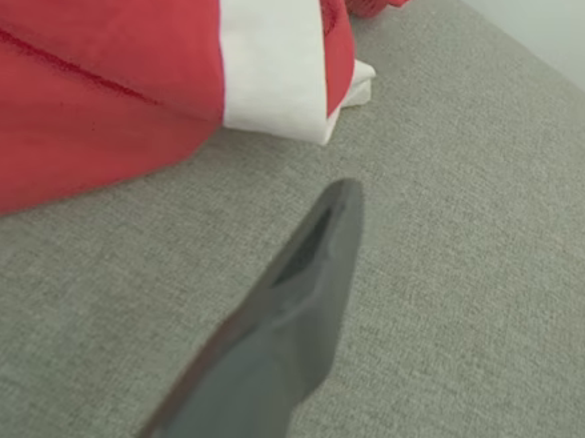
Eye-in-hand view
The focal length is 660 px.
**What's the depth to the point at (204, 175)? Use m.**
0.228 m

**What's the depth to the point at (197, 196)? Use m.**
0.223 m

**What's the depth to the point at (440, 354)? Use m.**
0.223 m

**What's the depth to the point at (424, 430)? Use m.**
0.207 m

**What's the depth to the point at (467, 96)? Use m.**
0.317 m

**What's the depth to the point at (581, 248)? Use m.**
0.281 m

